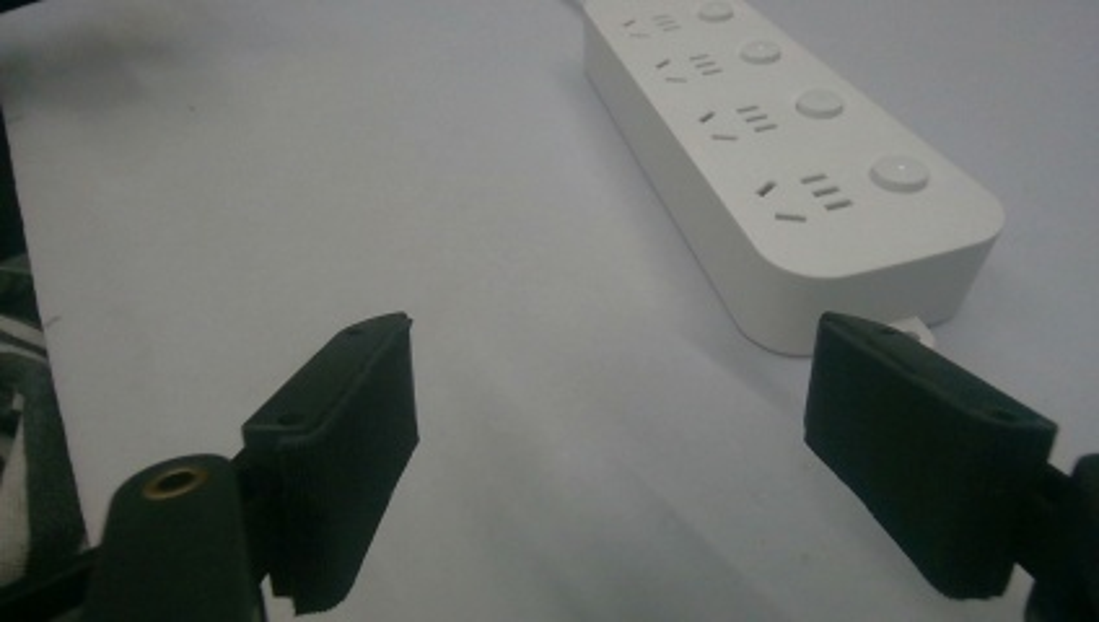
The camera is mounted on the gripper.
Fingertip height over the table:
4.2 cm
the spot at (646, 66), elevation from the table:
3.1 cm
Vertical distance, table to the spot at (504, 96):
0.0 cm
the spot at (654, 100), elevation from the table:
3.1 cm
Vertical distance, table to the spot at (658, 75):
3.2 cm
